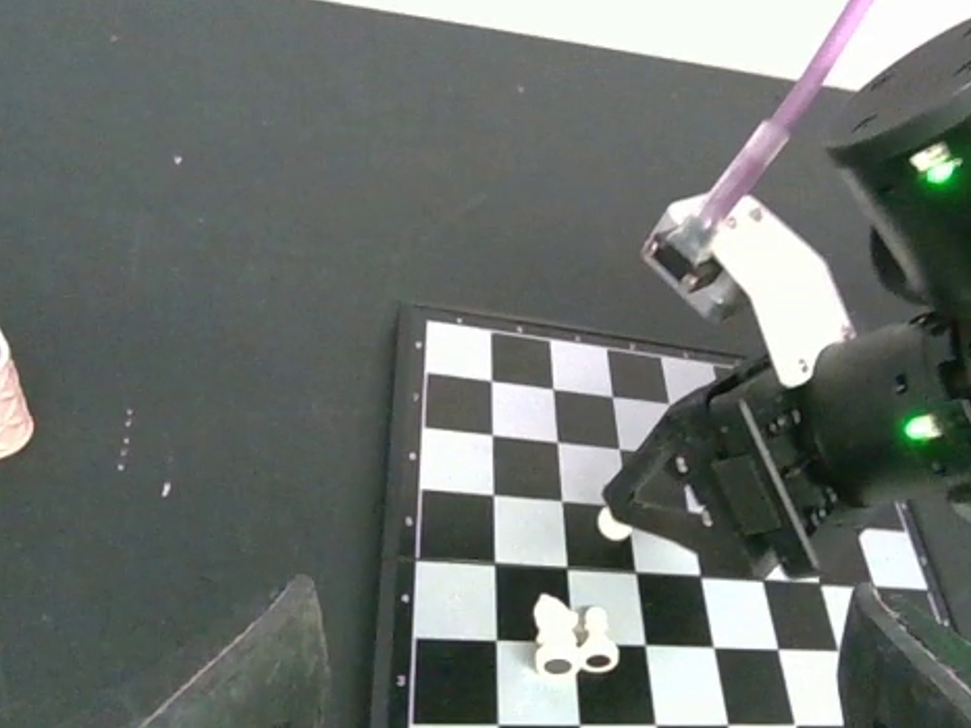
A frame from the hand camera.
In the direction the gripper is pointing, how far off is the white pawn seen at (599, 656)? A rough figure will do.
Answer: 17 centimeters.
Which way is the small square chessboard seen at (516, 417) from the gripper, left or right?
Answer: Left.
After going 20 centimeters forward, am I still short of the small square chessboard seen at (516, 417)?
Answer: Yes.
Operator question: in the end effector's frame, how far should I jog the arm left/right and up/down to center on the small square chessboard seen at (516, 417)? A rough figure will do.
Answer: 4 centimeters to the left, then 12 centimeters down.
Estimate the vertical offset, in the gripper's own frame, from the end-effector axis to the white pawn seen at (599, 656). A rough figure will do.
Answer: 18 centimeters down.
